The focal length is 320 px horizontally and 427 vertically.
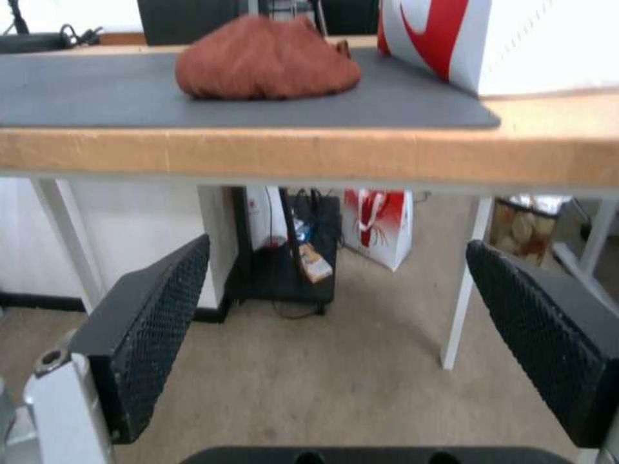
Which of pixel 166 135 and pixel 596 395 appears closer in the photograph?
pixel 596 395

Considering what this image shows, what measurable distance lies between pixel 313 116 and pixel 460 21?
0.147m

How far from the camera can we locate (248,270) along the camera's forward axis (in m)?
1.244

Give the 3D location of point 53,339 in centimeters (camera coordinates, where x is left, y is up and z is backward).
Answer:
(96.8, -29.1, -116.2)

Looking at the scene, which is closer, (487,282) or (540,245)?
(487,282)

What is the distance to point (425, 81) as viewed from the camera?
0.296 m

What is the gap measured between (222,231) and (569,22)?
43.06 inches

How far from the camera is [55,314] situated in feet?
4.110

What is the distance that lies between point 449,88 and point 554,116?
0.083 m

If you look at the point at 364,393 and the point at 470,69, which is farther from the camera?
the point at 364,393

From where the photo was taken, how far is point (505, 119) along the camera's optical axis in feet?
0.673

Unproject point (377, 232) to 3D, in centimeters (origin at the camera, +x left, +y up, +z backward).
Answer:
(-28.2, 0.8, -132.8)

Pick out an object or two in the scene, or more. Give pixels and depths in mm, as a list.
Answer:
- towel [264,58]: 256 mm
- white leg [461,303]: 903 mm

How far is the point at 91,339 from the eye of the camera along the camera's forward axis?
2.90 inches

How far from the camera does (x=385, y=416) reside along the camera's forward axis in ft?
2.959

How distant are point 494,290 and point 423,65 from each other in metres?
0.289

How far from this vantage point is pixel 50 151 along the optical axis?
8.66 inches

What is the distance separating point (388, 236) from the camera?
129.8cm
